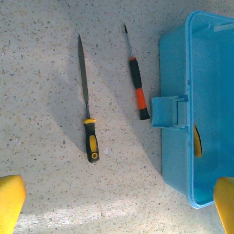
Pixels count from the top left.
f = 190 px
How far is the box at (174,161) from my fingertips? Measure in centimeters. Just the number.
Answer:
20.8
